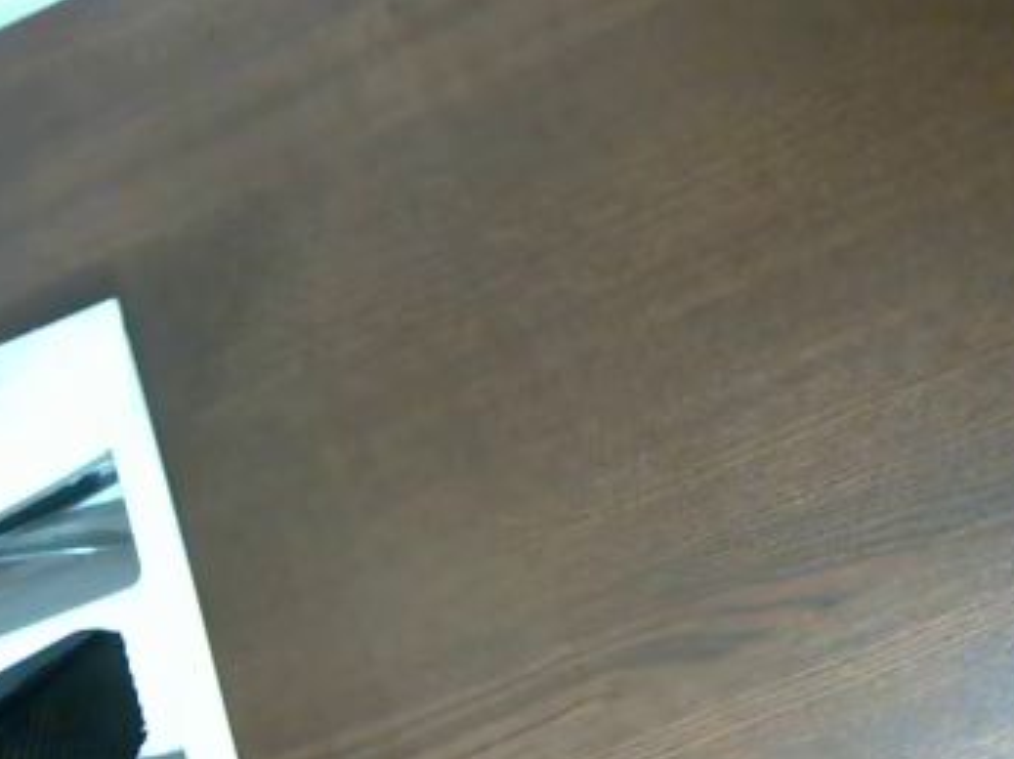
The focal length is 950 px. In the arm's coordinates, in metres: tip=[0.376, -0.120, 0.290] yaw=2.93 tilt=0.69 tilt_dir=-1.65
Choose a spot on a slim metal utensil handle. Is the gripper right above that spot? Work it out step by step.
Slim metal utensil handle: at (33, 511)
Going straight down, the gripper lands at: (666, 606)
Offset right in the picture: about -0.276 m
Offset up in the picture: about 0.037 m
Picture right, in the arm's axes = (cos(yaw), sin(yaw)) = (cos(2.93), sin(2.93)) = (-0.978, 0.210)
Picture up, in the arm's axes = (-sin(yaw), cos(yaw)) = (-0.210, -0.978)
Move = offset right * picture right + offset up * picture up = -0.276 * (-0.978, 0.210) + 0.037 * (-0.210, -0.978) = (0.262, -0.094) m
New position = tip + move = (0.376, -0.120) + (0.262, -0.094) = (0.638, -0.214) m
Length of the move = sqrt(0.262^2 + (-0.094)^2) = 0.278 m
Lined up (within 0.02 m)? 0.278 >= 0.02, so no
